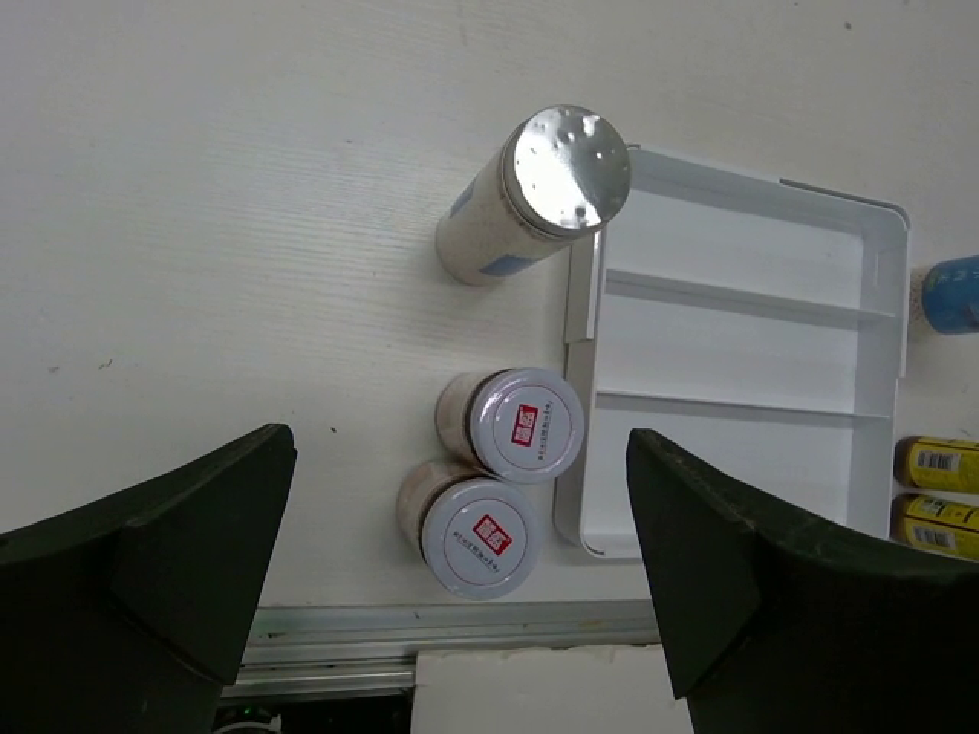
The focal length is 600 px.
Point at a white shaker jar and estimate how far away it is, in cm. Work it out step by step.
Pixel: (552, 187)
Opposite edges: (491, 160), (572, 241)
Size in the image = sqrt((572 - 491)**2 + (241 - 160)**2) = 115 px
True size ~ 5.2 cm
Depth = focal length * true size / size in the image = 600 * 5.2 / 115 = 27.1 cm
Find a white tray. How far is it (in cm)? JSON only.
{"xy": [739, 302], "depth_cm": 45.9}
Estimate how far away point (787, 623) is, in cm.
7.2
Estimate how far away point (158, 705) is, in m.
0.091
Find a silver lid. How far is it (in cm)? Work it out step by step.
Pixel: (566, 159)
Opposite edges: (521, 125), (612, 216)
Size in the image = sqrt((612 - 521)**2 + (216 - 125)**2) = 129 px
True size ~ 5.6 cm
Depth = focal length * true size / size in the image = 600 * 5.6 / 129 = 26.0 cm
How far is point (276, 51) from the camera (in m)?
0.369
